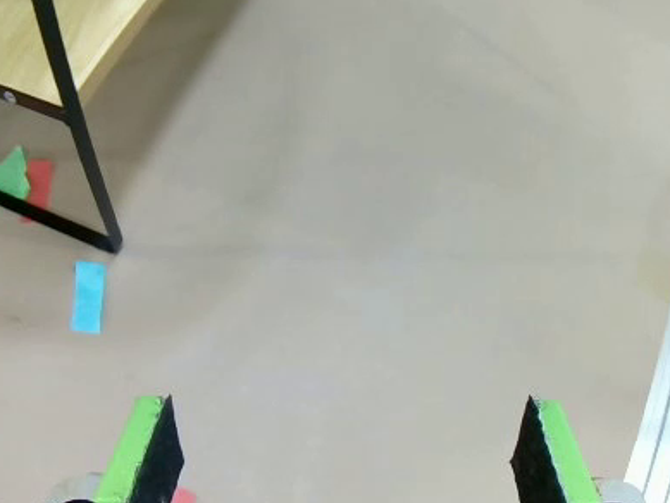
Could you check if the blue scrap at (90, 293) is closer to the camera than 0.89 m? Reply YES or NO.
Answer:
YES
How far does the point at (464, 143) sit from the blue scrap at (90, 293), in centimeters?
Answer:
The Euclidean distance from the blue scrap at (90, 293) to the point at (464, 143) measures 31.3 cm.
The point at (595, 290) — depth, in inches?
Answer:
Measured from the camera, the point at (595, 290) is 18.3 in away.
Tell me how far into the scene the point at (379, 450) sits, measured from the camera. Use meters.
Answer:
From where the picture was taken, the point at (379, 450) is about 0.390 m away.
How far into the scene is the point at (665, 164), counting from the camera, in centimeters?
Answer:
In camera coordinates, the point at (665, 164) has a depth of 53.5 cm.
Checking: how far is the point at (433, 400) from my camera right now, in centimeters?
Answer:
The estimated depth of the point at (433, 400) from the camera is 40.9 cm.
